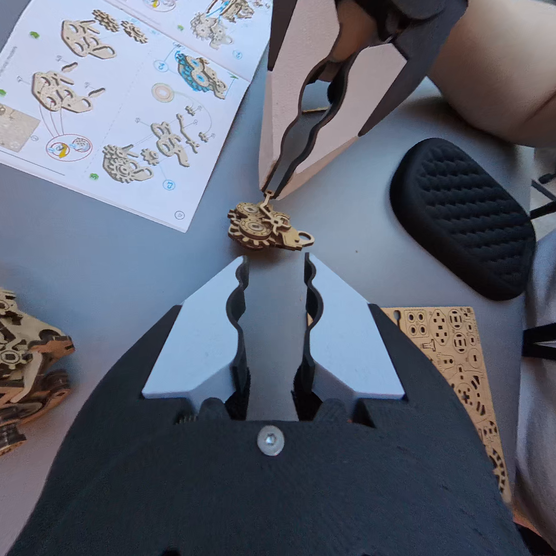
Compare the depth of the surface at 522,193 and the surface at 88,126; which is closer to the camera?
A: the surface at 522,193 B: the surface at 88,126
B
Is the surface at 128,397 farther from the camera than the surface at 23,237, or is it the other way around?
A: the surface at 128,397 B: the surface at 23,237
B
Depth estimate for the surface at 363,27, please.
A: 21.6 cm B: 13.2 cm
B
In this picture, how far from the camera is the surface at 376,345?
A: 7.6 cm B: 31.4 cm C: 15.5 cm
A
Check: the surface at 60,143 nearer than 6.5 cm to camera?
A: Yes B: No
B
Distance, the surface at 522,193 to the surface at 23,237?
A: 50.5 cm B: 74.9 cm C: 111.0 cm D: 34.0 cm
A
